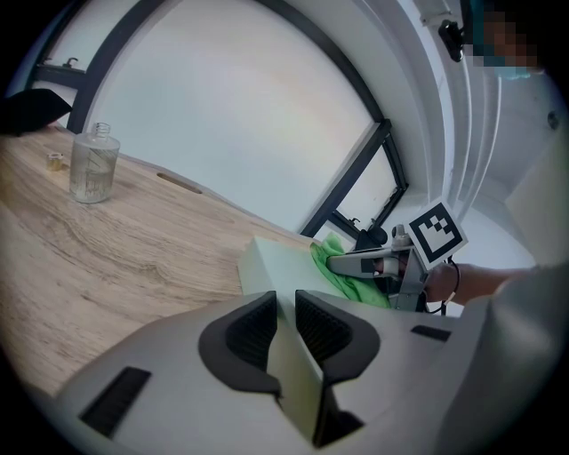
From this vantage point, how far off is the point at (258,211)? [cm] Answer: 84.4 centimetres, roughly.
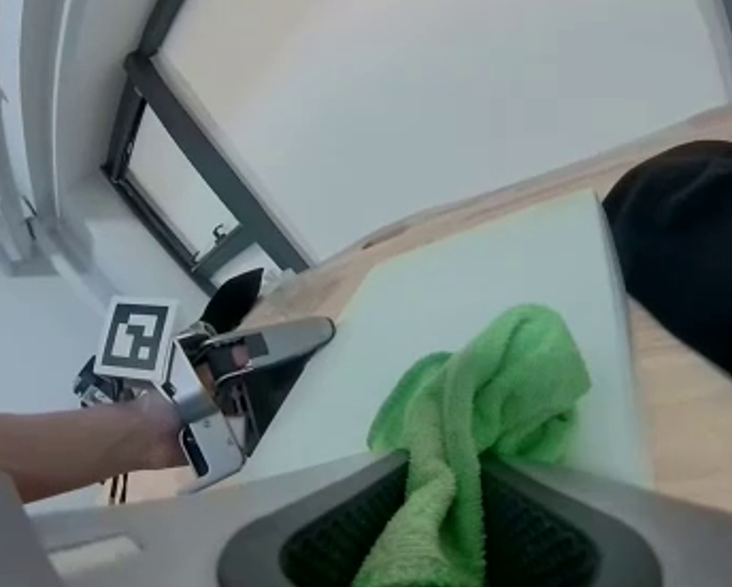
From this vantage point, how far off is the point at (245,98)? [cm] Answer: 103.4 centimetres, roughly.
